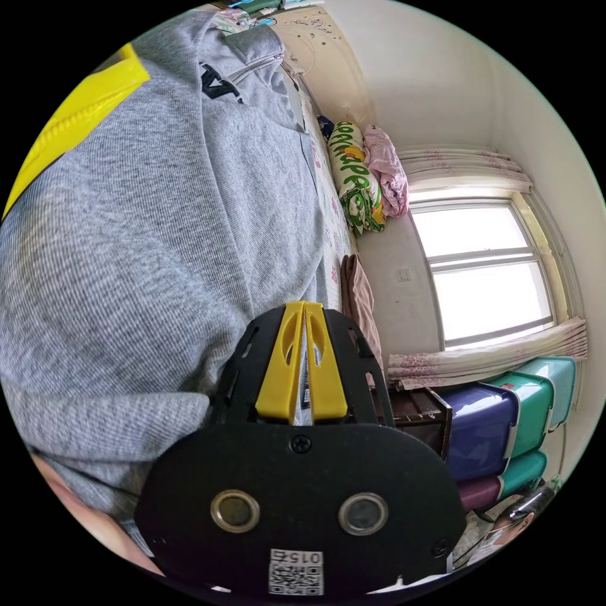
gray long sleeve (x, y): 158,240
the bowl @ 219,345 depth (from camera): Can't see any bowl.
